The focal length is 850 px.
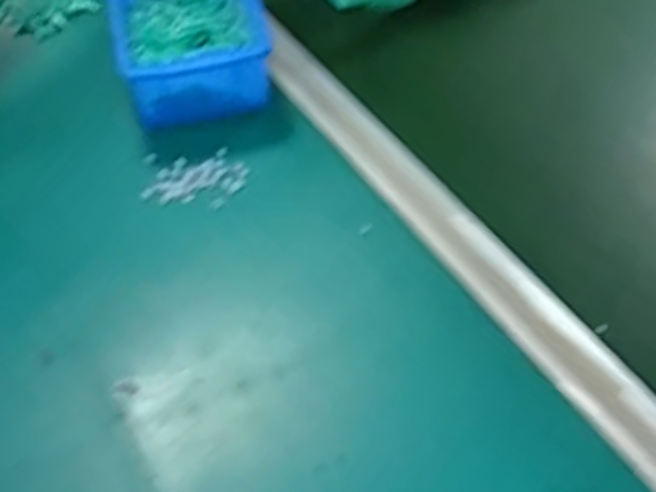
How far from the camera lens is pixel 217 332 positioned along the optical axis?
17.31 inches

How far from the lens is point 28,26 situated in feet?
2.092

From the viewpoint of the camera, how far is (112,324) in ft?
1.467

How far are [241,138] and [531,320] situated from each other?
21.7cm

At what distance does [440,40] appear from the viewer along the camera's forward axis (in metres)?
0.647

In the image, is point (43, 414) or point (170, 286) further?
point (170, 286)

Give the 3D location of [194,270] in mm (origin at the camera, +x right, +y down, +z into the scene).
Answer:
(-75, 14, 472)

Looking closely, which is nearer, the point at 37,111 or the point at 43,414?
the point at 43,414

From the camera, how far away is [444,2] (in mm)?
659

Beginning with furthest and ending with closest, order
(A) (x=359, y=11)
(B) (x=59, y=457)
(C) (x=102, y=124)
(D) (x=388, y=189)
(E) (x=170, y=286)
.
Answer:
(A) (x=359, y=11), (C) (x=102, y=124), (D) (x=388, y=189), (E) (x=170, y=286), (B) (x=59, y=457)

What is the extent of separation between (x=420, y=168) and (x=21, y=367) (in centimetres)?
26.2

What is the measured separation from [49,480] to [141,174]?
0.208 m

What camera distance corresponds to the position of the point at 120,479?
15.47 inches

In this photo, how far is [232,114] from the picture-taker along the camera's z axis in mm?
547

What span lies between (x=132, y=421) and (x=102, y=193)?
180 mm

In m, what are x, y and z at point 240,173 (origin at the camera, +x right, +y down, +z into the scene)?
(-0.055, -0.045, 0.527)

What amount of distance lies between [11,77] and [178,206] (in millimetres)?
207

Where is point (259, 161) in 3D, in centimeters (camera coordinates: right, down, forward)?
(-4.3, -5.4, 53.2)

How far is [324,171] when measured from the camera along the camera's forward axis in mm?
516

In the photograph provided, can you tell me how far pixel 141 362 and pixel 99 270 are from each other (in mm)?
79

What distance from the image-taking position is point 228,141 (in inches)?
21.32

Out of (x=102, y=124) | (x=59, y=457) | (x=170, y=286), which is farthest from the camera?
(x=102, y=124)
